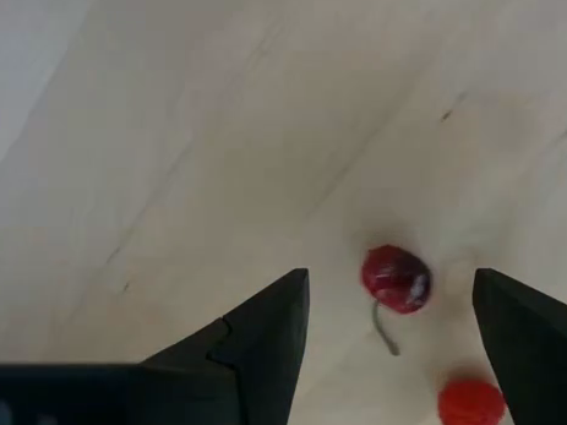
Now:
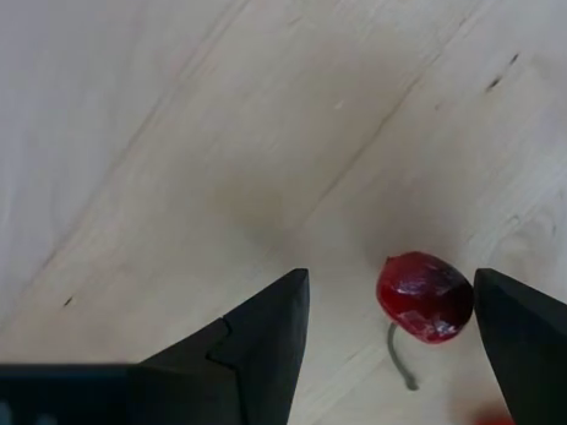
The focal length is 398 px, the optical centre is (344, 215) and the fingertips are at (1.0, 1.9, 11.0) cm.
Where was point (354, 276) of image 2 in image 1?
[343, 263]
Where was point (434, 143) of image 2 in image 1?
[402, 160]
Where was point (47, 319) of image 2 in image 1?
[109, 302]
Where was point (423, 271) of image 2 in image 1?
[394, 259]
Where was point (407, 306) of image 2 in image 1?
[382, 286]
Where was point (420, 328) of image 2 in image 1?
[394, 302]
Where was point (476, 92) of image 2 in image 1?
[434, 120]
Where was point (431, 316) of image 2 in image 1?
[402, 293]
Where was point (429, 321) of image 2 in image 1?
[400, 296]
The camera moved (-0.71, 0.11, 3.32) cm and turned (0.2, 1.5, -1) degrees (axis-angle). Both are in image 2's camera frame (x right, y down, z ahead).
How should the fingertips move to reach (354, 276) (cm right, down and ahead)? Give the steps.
Match in image 1: (343, 263)
Lens distortion: small
Corrected for the turn = (343, 263) rotated by (-0.2, -1.5, 1) degrees = (332, 264)
Disparity in x = 332 - 354 = -22 px
Pixels from centre = 332 - 344 = -12 px
Depth = (focal length * move right - pixels from centre * move ahead) / disparity = (398 * (-0.71) - (-12) * 3.32) / (-22) = (-282.58 - (-39.84)) / (-22) = -242.74 / (-22) = 11.0 cm
Right of the camera = (x - centre x) * depth / focal length = (354 - 344) * 11.0 / 398 = 0.3 cm
Down from the camera = (y - centre y) * depth / focal length = (276 - 215) * 11.0 / 398 = 1.7 cm
From the fingertips = (right, down, depth) - fingertips = (0.3, 1.7, 11.0) - (1.0, 1.9, 11.0) = (-0.7, -0.2, 0.0) cm
Between the fingers? yes
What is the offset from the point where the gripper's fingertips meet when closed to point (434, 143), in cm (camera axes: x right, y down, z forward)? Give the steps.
Match in image 1: (402, 160)
Lens distortion: small
Corrected for the turn = (402, 160) rotated by (-0.2, -1.5, 1) degrees = (392, 163)
Disparity in x = 392 - 434 = -42 px
Pixels from centre = 392 - 344 = 48 px
Depth = (focal length * move right - pixels from centre * move ahead) / disparity = (398 * (-0.71) - 48 * 3.32) / (-42) = (-282.58 - 159.36) / (-42) = -441.94 / (-42) = 10.5 cm
Right of the camera = (x - centre x) * depth / focal length = (434 - 344) * 10.5 / 398 = 2.4 cm
Down from the camera = (y - centre y) * depth / focal length = (143 - 215) * 10.5 / 398 = -1.9 cm
From the fingertips = (right, down, depth) - fingertips = (2.4, -1.9, 10.5) - (1.0, 1.9, 11.0) = (1.4, -3.8, -0.5) cm
Between the fingers? no
